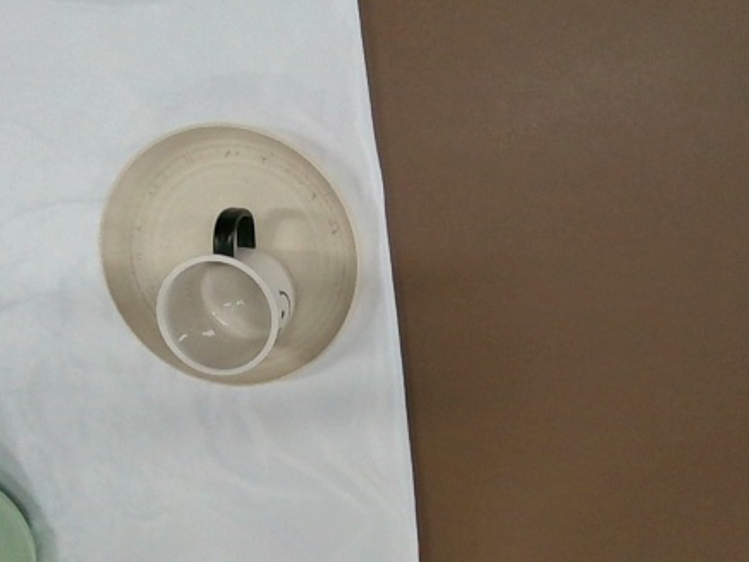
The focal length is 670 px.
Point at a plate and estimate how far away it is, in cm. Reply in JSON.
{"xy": [201, 172], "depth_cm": 56.4}
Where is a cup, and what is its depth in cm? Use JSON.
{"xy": [224, 301], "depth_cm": 59.4}
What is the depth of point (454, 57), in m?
0.543
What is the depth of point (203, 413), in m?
0.630
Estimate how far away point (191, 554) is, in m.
0.670
